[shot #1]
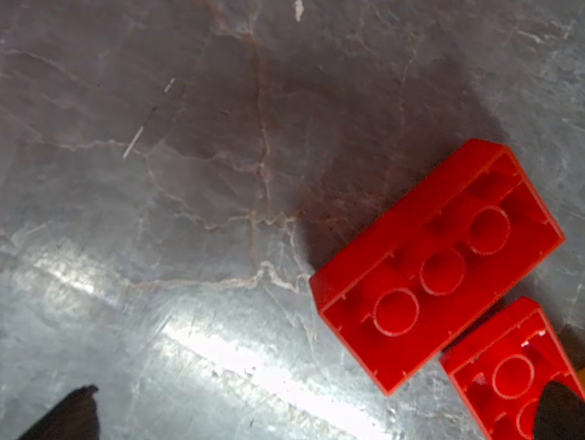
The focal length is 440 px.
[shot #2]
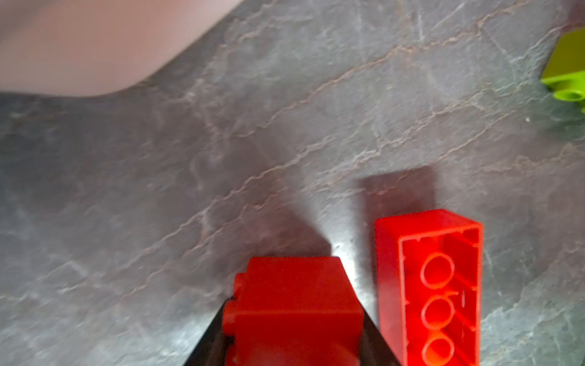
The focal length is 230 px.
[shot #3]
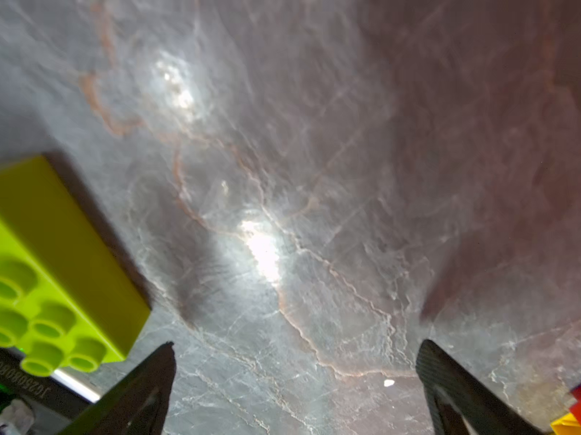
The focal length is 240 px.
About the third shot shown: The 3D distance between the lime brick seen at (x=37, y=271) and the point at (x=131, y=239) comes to 2 centimeters.
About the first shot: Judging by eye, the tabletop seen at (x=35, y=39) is 11 centimeters from the camera.
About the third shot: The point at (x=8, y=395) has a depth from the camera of 12 centimeters.
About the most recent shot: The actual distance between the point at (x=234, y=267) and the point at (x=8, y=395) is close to 14 centimeters.
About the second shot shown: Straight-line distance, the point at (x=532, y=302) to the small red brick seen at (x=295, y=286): 13 centimeters.
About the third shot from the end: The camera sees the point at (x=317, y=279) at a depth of 13 centimeters.
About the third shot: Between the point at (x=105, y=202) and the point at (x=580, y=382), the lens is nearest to the point at (x=105, y=202).
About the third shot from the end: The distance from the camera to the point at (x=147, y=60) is 12 centimeters.
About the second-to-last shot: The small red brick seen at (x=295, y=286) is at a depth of 8 centimeters.
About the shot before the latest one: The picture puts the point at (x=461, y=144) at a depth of 10 centimeters.
